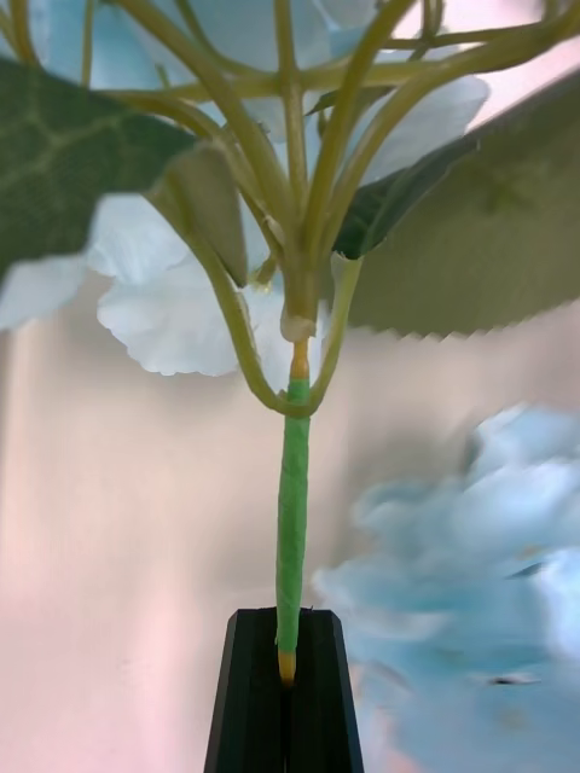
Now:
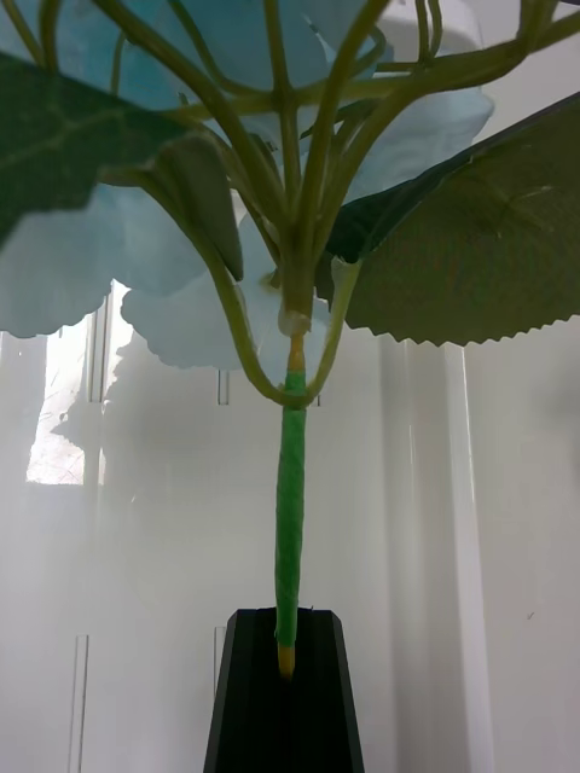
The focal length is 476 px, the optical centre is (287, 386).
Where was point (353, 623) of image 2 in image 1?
out of view
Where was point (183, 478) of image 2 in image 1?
out of view
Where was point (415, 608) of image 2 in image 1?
out of view
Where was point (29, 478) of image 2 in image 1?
out of view
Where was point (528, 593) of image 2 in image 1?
out of view
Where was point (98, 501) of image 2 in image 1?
out of view
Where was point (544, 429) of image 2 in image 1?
[174, 615]
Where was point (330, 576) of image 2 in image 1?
out of view
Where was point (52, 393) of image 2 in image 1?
out of view
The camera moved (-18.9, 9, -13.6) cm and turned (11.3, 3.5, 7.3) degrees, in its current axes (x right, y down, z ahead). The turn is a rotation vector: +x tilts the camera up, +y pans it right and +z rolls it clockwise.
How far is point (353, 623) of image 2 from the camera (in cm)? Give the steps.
In image 1: out of view, so can't triangulate
Estimated depth ≈ 23.5 cm
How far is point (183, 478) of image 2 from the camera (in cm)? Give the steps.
In image 1: out of view, so can't triangulate
Estimated depth ≈ 23.0 cm
